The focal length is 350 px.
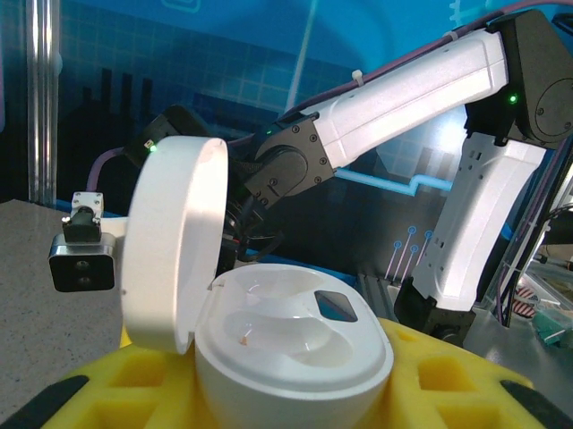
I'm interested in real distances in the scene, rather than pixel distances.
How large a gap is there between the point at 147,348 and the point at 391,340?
0.159ft

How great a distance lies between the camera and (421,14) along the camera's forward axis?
617 millimetres

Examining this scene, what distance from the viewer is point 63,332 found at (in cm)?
42.4

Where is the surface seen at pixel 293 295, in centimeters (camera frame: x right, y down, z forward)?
(0.2, 1.9, 8.2)

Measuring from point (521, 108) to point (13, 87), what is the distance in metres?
0.819

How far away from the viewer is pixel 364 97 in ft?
0.983

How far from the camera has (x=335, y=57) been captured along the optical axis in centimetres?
64.9

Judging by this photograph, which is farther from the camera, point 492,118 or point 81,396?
point 492,118

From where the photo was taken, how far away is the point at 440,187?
70.1 centimetres

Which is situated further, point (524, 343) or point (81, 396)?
point (524, 343)

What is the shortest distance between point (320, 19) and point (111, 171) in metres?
0.533

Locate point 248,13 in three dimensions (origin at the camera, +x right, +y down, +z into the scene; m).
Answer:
(-0.070, -0.370, 0.639)

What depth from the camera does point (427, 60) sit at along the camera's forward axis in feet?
0.995

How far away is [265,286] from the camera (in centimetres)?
8.5

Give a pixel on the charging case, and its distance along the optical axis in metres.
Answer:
(295, 357), 0.061 metres

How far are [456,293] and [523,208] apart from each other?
0.434m

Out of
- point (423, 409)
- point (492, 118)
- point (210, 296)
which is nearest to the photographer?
point (423, 409)

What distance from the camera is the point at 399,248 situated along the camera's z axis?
2.445 ft
